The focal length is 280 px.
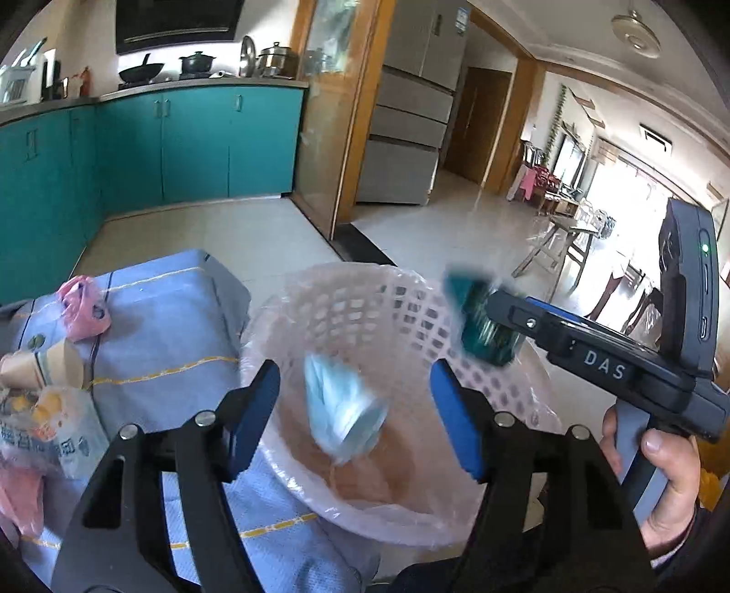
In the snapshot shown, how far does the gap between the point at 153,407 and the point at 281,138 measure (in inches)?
68.06

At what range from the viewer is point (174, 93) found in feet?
3.29

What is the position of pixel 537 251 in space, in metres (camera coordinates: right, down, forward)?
(1.065, -0.246, 1.365)

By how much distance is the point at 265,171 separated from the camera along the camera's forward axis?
1.61 meters

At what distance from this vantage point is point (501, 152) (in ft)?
11.46

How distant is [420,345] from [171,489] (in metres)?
0.32

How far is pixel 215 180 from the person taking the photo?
1.47 metres

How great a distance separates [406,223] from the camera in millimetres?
1857

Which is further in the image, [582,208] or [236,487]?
[582,208]

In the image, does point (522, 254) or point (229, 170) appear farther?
point (522, 254)

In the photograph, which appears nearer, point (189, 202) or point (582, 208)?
point (189, 202)

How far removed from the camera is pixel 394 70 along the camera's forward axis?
1.36 meters

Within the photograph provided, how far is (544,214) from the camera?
3.37 meters

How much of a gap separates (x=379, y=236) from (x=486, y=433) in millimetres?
1580

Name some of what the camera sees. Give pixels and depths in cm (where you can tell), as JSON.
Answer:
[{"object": "printed snack bag", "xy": [41, 433]}, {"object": "blue-grey tablecloth", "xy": [173, 319], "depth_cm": 26.0}, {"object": "tipped paper cup", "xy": [46, 365]}, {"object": "crumpled dark green wrapper", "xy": [483, 329], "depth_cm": 17.0}, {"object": "pink lattice basket", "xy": [402, 292], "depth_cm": 33.0}, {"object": "pink plastic bag", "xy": [82, 310]}]

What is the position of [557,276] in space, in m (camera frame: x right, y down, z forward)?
(1.133, -0.096, 1.260)

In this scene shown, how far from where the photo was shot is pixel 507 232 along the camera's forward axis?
7.474ft

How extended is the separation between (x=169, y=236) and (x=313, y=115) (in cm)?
104.5
